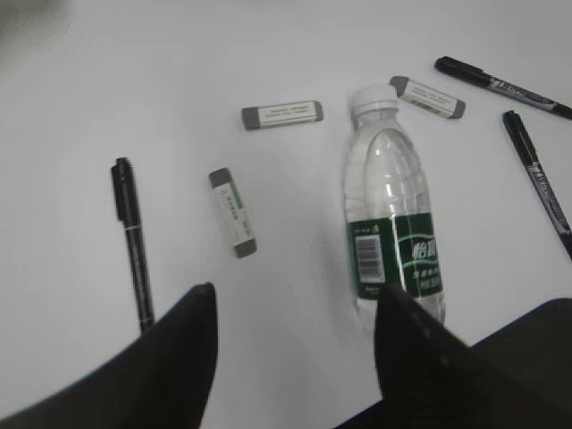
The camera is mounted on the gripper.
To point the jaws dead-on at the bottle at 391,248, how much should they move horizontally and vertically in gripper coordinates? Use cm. 6.5 cm right; 5.7 cm down
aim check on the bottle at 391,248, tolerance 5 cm No
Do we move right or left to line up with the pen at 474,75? Right
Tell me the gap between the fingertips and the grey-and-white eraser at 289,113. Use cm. 23.6 cm
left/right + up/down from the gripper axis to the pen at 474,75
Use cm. 15.1 cm right; 3.9 cm up
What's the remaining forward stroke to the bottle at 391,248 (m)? 0.157 m
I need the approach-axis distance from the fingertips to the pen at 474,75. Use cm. 28.2 cm
